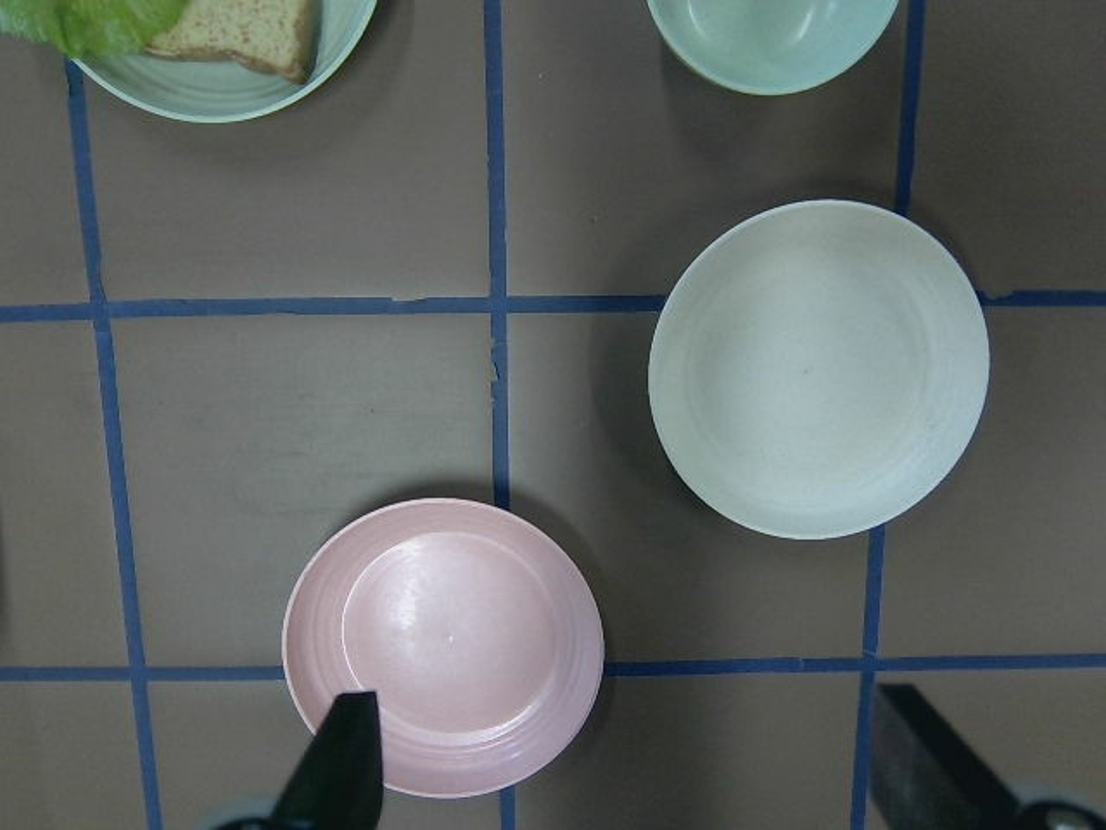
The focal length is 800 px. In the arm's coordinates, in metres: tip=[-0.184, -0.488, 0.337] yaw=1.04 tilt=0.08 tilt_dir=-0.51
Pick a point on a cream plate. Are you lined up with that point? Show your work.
Cream plate: pixel (819, 362)
Where the gripper would land: (576, 408)
Error right in the picture ~ 0.151 m
Error up in the picture ~ 0.028 m
Picture right, in the arm's axes = (cos(yaw), sin(yaw)) = (cos(1.04), sin(1.04)) = (0.506, 0.862)
Picture up, in the arm's axes = (-sin(yaw), cos(yaw)) = (-0.862, 0.506)
Move = error right * picture right + error up * picture up = 0.151 * (0.506, 0.862) + 0.028 * (-0.862, 0.506) = (0.052, 0.144) m
New position = tip + move = (-0.184, -0.488) + (0.052, 0.144) = (-0.132, -0.344) m
Length of the move = sqrt(0.052**2 + 0.144**2) = 0.153 m
Lined up (within 0.02 m)? 0.153 >= 0.02, so no
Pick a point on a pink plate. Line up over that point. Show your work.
Pink plate: pixel (439, 604)
Where the gripper would land: (576, 408)
Error right in the picture ~ -0.091 m
Error up in the picture ~ -0.131 m
Picture right, in the arm's axes = (cos(yaw), sin(yaw)) = (cos(1.04), sin(1.04)) = (0.506, 0.862)
Picture up, in the arm's axes = (-sin(yaw), cos(yaw)) = (-0.862, 0.506)
Move = error right * picture right + error up * picture up = -0.091 * (0.506, 0.862) + (-0.131) * (-0.862, 0.506) = (0.067, -0.145) m
New position = tip + move = (-0.184, -0.488) + (0.067, -0.145) = (-0.117, -0.633) m
Length of the move = sqrt(0.067**2 + (-0.145)**2) = 0.160 m
Lined up before the move (within 0.02 m)? 0.160 >= 0.02, so no
